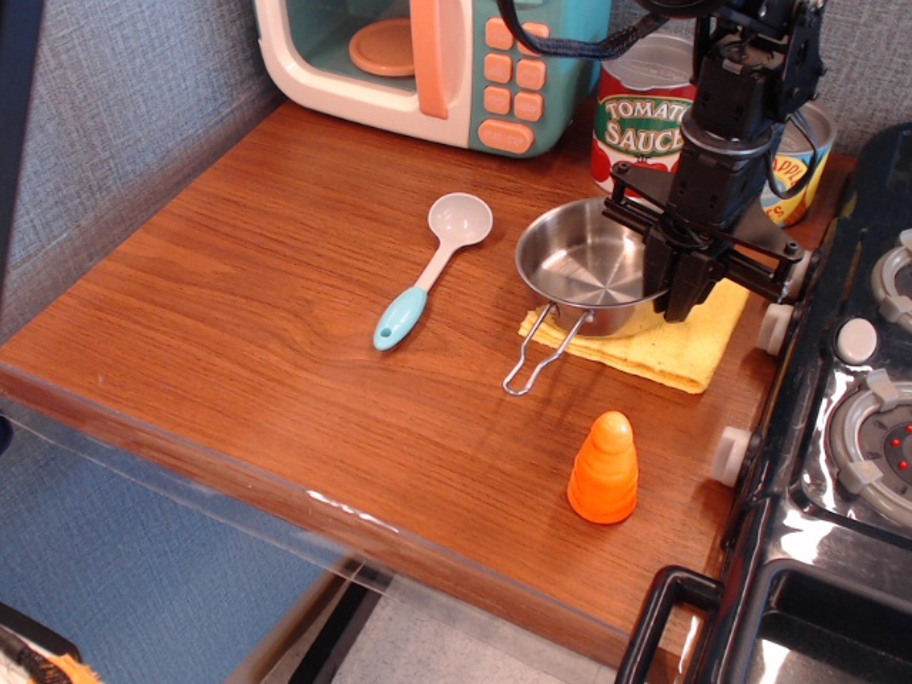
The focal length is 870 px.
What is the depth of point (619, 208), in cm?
45.3
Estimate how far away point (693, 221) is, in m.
0.413
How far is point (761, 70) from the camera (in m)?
0.355
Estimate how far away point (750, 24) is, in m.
0.314
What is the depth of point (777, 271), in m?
0.407
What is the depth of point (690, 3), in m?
0.282
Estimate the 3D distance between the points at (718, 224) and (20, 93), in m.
0.331
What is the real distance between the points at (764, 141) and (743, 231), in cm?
4.5
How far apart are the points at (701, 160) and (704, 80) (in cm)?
3.7
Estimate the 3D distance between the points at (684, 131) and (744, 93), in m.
0.032
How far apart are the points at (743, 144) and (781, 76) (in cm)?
3.5
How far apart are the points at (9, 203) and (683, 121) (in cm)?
31.0
